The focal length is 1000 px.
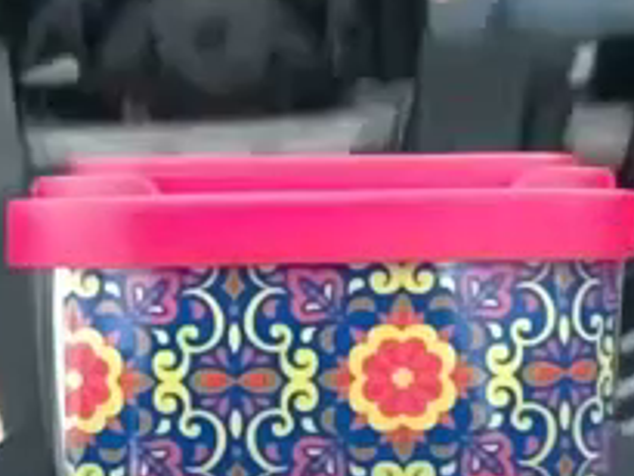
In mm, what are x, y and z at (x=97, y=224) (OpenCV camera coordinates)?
(-15, -1, 66)

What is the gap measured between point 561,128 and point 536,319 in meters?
0.135

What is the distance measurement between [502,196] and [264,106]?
0.134 m

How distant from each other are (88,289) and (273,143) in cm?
12.9

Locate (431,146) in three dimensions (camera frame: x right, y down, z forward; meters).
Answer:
(0.019, -0.015, 0.172)

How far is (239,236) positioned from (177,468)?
0.017 metres

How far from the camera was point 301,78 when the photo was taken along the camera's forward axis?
0.645 feet

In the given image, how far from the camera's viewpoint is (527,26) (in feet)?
0.606

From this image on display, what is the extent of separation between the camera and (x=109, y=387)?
6.7cm

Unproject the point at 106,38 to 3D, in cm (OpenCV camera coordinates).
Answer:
(-4.1, -3.8, 18.9)

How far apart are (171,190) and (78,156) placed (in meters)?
0.114

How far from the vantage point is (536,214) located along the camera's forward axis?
2.61 inches

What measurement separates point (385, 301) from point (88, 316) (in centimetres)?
2.0

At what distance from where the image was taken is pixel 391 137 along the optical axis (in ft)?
0.655

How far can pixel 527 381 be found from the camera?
0.069m

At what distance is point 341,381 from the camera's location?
0.068m

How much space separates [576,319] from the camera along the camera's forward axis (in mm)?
69

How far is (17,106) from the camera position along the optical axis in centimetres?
16.2
